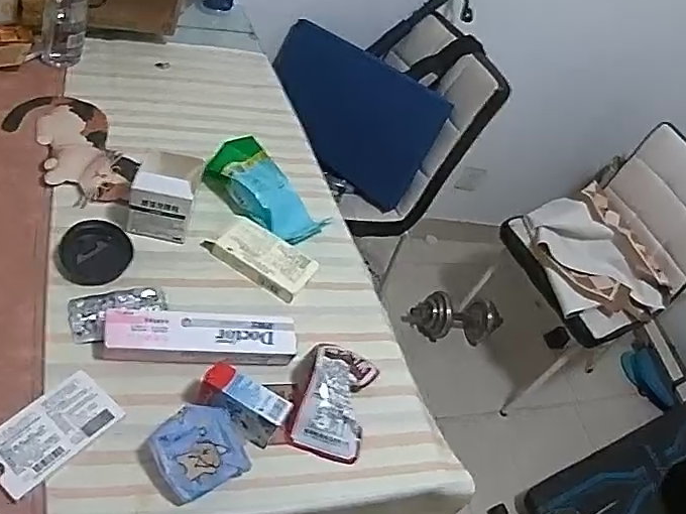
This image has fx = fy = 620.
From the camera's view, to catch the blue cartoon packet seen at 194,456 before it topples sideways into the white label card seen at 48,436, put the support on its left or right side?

Left.

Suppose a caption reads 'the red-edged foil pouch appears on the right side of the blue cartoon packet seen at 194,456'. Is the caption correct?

Yes.

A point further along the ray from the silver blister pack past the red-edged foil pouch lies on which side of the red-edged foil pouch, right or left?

Right.

